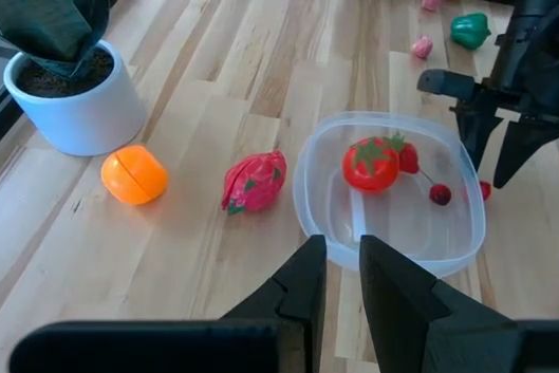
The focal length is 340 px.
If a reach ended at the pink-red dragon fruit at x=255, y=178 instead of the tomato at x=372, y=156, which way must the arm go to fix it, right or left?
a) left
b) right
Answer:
b
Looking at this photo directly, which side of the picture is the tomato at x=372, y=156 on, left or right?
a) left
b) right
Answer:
b
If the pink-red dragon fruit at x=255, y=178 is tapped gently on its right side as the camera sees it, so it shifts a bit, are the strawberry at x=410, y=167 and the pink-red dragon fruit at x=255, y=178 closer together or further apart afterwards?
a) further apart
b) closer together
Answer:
a
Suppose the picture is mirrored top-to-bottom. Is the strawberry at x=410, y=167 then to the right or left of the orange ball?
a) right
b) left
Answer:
a
